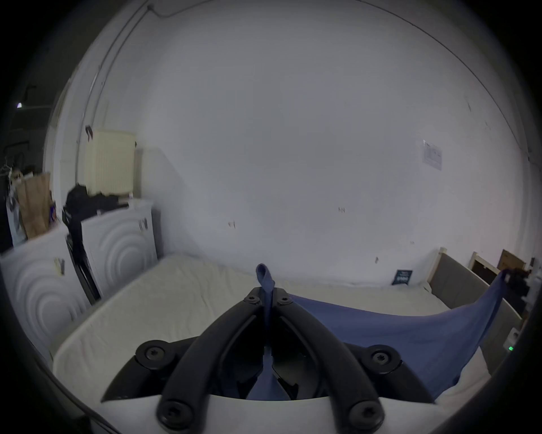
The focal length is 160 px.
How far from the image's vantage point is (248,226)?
983 millimetres

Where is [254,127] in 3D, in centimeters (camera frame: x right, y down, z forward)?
(-9.6, -53.0, 84.0)

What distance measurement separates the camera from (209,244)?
1059 millimetres

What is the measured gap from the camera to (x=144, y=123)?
92.7 cm

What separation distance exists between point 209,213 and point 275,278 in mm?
599

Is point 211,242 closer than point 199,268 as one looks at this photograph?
No

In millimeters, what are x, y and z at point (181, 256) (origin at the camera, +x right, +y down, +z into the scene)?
(-602, 257, 948)

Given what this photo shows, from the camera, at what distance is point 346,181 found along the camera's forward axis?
838 mm

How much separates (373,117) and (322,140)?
37.7 cm

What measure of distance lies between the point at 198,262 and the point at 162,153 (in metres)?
0.841

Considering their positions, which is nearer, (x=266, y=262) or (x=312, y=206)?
(x=312, y=206)

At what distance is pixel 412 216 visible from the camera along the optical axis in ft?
2.645

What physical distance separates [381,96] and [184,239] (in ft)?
5.538

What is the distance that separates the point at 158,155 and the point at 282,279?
1263mm

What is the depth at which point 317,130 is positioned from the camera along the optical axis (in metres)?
0.797

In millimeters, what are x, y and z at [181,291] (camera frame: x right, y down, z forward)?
(-440, 360, 662)

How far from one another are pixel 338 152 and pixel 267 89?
57.3 cm

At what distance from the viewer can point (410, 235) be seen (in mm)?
835

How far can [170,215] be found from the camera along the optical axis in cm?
106.3

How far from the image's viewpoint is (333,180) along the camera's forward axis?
0.849m

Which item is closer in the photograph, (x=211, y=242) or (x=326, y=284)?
(x=326, y=284)
